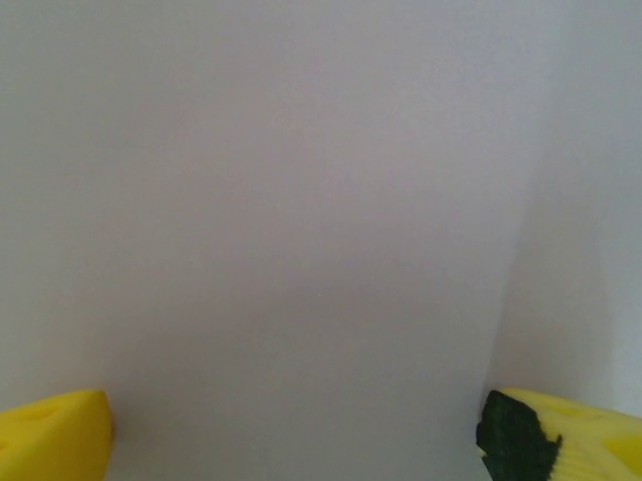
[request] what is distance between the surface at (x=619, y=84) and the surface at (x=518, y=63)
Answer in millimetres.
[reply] It's about 19 millimetres.
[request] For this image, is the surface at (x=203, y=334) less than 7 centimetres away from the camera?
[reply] No.
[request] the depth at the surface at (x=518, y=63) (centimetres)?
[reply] Roughly 8.9 centimetres from the viewpoint.
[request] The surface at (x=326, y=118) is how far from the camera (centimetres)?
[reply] The surface at (x=326, y=118) sits about 8.9 centimetres away.
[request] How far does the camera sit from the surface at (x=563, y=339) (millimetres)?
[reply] 91 millimetres, roughly.
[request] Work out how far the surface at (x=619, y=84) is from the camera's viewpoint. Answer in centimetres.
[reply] Roughly 8.9 centimetres.
